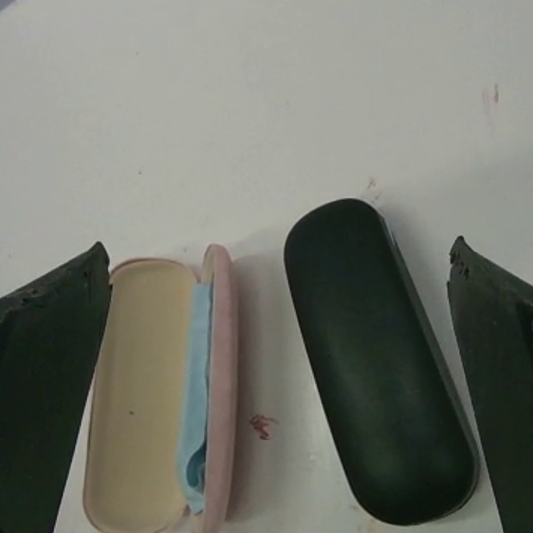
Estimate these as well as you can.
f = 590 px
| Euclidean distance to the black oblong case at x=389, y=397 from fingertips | 14.5 cm |
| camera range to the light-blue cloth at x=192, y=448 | 31.9 cm |
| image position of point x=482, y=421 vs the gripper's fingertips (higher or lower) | lower |
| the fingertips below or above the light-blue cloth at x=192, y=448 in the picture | above |
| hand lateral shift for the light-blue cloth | 5.3 cm to the left |
